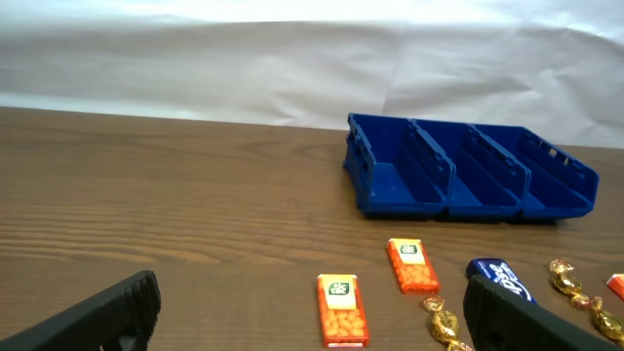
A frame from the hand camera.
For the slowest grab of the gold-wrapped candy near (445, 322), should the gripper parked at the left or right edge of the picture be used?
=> left
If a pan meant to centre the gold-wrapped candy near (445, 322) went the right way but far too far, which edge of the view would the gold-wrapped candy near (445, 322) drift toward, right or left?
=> left
